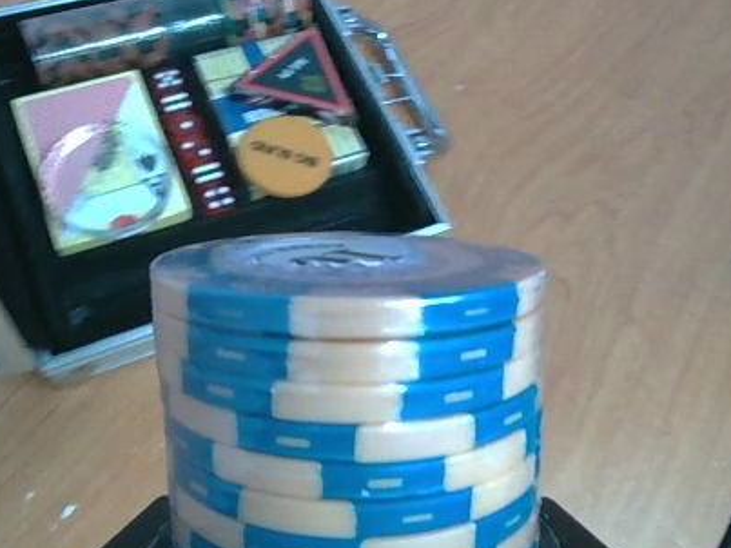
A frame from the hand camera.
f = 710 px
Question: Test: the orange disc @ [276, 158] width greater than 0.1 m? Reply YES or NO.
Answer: NO

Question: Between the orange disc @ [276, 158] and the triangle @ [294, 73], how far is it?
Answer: 0.053 m

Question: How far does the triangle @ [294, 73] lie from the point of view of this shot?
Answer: 0.381 m

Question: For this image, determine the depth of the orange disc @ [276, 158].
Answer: 0.362 m

